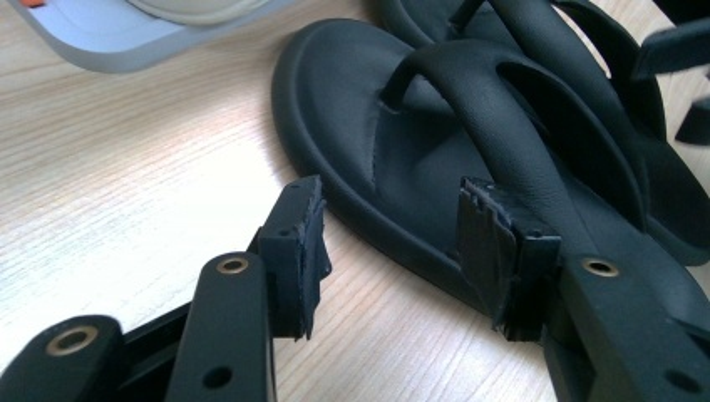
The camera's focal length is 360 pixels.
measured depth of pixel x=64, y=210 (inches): 5.1
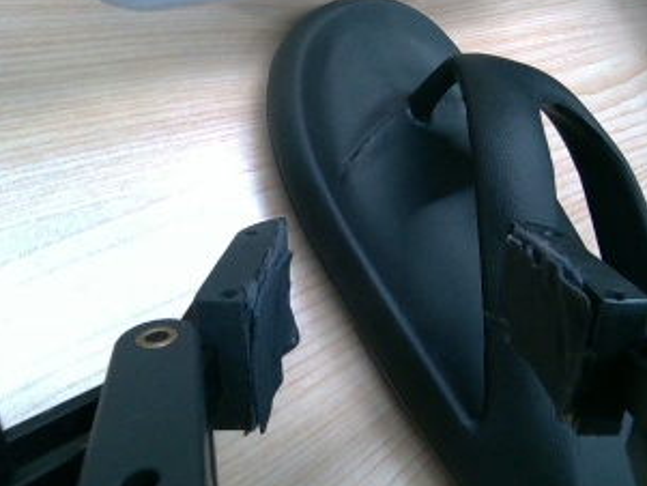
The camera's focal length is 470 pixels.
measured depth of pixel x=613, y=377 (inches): 2.9
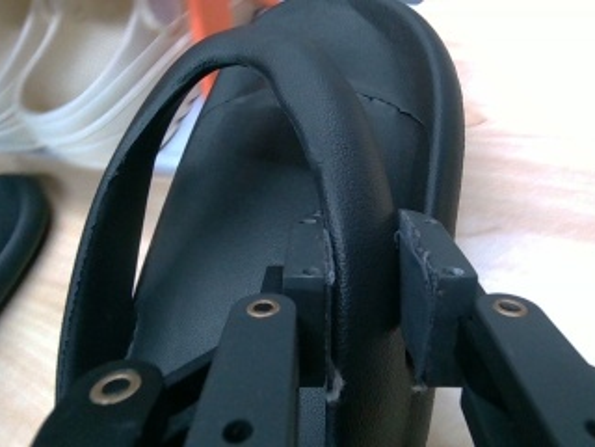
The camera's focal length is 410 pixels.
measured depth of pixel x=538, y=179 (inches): 7.4
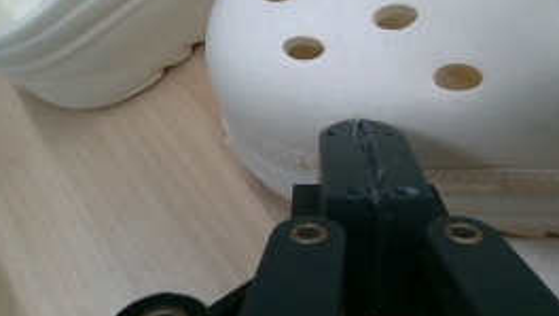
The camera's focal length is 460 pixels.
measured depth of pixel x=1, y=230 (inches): 8.0
